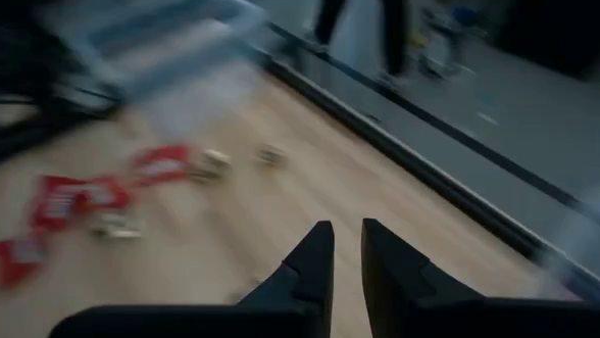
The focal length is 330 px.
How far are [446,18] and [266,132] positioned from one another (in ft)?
7.217

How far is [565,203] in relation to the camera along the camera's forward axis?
1412 mm

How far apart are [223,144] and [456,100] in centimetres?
175.0

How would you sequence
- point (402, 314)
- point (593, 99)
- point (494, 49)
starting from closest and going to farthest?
point (402, 314), point (593, 99), point (494, 49)

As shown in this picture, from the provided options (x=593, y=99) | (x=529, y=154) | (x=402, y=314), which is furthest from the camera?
(x=593, y=99)

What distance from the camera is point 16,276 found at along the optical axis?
41.3cm

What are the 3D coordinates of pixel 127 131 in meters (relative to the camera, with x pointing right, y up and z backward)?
(-0.300, 0.065, -0.578)

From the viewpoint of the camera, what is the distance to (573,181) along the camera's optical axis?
1.495 meters

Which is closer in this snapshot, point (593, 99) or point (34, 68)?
point (34, 68)

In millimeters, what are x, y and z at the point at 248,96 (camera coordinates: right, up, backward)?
(-96, 135, -625)

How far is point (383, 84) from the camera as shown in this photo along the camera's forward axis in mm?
2056

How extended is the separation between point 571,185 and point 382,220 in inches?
60.58

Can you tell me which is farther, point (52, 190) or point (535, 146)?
point (535, 146)

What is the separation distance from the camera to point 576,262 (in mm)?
374

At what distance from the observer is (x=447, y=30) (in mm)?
2204

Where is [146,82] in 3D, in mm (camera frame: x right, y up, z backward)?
(-212, 120, -461)

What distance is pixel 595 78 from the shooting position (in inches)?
78.19

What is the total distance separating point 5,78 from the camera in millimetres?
486

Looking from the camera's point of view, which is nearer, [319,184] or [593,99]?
[319,184]

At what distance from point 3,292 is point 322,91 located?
53.2 cm

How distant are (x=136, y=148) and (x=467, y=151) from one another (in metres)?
1.558

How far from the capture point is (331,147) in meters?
0.531

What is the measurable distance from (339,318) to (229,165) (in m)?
0.274
